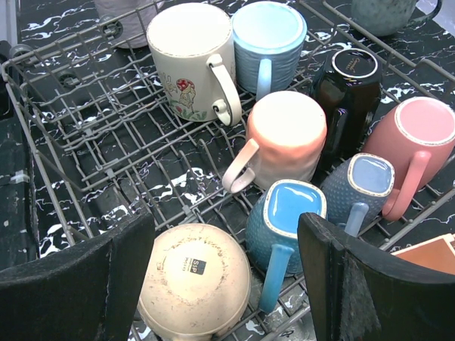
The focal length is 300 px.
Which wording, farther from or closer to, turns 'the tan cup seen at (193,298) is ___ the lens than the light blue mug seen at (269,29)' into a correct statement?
closer to
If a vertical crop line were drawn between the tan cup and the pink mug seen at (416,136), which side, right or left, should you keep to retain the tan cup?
left
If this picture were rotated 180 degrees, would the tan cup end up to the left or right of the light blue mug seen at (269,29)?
right
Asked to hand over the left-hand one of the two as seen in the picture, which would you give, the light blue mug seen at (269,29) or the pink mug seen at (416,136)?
the light blue mug
